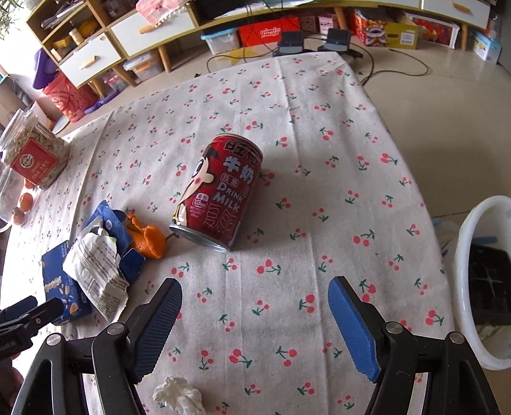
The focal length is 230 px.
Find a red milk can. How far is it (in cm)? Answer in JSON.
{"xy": [220, 192], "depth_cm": 15.9}
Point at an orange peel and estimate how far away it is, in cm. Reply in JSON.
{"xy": [147, 239], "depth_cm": 18.0}
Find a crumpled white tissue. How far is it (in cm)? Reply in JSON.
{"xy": [179, 395], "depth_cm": 13.1}
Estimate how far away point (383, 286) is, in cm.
14.6
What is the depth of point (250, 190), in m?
0.178
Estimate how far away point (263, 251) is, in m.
0.178
